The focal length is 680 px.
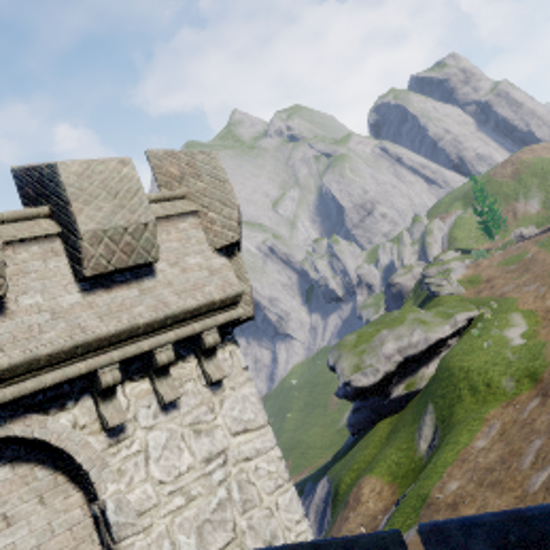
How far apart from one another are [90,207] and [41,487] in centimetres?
388

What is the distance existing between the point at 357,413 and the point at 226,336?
5151cm

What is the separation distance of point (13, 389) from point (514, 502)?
93.9 ft

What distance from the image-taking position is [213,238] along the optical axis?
12.9 m

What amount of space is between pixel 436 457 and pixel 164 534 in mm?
33842

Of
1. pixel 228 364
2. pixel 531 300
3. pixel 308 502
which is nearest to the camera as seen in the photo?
pixel 228 364

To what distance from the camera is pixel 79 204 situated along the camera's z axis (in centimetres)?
1077

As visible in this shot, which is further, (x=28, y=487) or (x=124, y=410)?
(x=124, y=410)

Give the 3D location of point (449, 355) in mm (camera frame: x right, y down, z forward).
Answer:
(13107, 5726, 50905)

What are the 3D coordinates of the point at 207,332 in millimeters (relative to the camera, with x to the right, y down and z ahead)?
(-1071, 870, 12341)

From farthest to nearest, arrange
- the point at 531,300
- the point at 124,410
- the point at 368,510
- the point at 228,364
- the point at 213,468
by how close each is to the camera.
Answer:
the point at 531,300, the point at 368,510, the point at 228,364, the point at 213,468, the point at 124,410

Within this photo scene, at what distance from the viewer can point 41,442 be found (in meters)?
10.4

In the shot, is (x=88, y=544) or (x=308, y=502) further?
(x=308, y=502)

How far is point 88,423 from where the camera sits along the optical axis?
10.9 m

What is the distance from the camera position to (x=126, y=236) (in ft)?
36.8

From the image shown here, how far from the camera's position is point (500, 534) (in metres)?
4.48

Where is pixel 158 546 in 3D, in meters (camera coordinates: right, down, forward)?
(-1.54, 3.73, 10.98)

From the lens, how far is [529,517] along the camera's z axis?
14.0ft

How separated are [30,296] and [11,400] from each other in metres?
1.40

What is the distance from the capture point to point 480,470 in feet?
121

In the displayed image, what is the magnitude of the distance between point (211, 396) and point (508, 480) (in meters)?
26.6

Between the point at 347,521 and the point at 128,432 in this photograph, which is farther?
the point at 347,521

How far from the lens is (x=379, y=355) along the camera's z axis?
58.8 m
